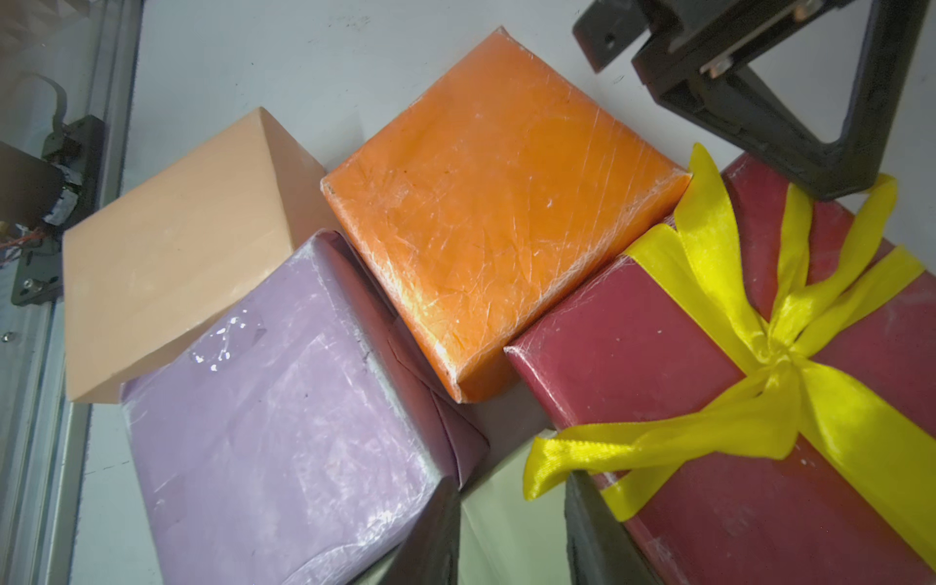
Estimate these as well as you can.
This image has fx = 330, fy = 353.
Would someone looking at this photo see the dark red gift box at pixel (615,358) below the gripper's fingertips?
No
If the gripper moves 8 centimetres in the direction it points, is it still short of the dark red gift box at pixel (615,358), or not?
No
